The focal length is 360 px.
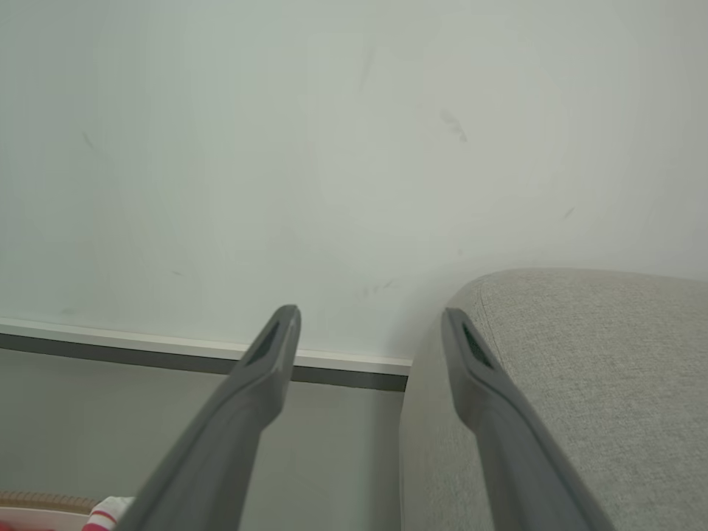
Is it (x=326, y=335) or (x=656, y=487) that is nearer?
(x=656, y=487)

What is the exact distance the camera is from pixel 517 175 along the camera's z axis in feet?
1.37

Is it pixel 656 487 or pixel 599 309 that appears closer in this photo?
pixel 656 487

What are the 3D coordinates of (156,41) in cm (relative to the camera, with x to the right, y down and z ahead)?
(-20.2, -22.9, 38.4)

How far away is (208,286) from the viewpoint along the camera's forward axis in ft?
1.75

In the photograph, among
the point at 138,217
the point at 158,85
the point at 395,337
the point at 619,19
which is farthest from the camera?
the point at 395,337

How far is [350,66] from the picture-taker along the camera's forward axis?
1.251 ft

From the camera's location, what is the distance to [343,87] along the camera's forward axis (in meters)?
0.39

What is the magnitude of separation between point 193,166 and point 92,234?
0.19 meters

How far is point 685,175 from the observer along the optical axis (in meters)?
0.40

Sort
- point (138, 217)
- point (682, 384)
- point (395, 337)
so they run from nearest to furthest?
1. point (682, 384)
2. point (138, 217)
3. point (395, 337)

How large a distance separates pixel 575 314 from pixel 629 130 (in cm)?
26.5

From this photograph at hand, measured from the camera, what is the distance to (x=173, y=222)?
19.05 inches

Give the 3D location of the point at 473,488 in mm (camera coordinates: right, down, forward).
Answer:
(70, 131, 195)

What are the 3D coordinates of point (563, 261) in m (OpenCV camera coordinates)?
(0.283, -0.006, 0.468)

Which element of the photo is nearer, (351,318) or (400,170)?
(400,170)

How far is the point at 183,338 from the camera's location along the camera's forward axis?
0.58 m

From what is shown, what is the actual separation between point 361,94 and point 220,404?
1.262 ft

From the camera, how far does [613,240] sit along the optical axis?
1.466 ft

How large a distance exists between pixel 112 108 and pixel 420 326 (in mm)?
476

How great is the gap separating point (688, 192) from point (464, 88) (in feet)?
1.01

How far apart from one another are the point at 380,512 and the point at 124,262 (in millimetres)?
494

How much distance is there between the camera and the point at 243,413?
7.3 cm
